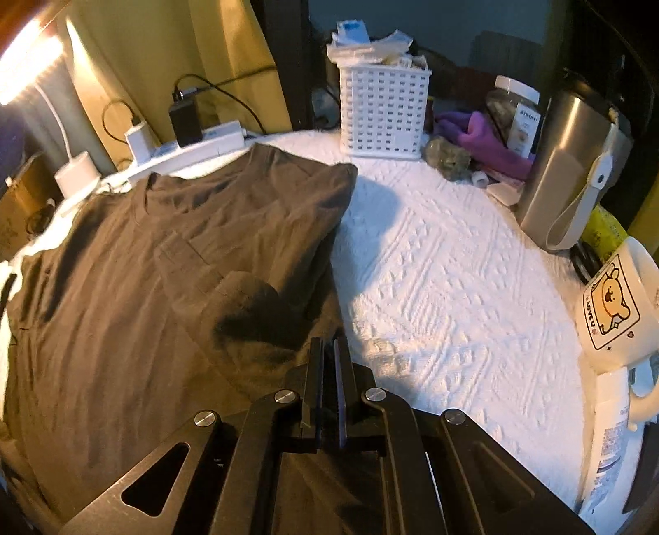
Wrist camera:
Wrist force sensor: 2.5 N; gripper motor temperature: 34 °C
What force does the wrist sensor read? The wrist force sensor reads 2.5 N.
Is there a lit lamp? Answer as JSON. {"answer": "yes"}
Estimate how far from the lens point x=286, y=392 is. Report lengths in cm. 7.7 centimeters
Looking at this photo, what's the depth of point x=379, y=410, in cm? 6.9 centimeters
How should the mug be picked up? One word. Upright
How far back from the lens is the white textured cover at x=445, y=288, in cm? 16.3 centimeters
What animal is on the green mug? The mug is white; it shows a bear.
